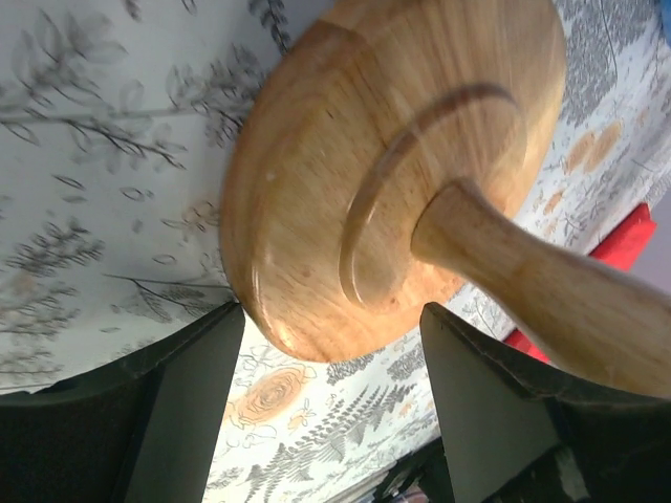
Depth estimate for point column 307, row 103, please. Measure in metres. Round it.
0.09 m.
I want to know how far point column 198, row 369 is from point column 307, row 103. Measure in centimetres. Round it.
7 cm.
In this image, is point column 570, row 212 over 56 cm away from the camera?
No.
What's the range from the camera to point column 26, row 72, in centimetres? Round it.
8 cm.
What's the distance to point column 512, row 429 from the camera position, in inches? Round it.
3 in.
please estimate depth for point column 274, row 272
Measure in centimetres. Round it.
12 cm.
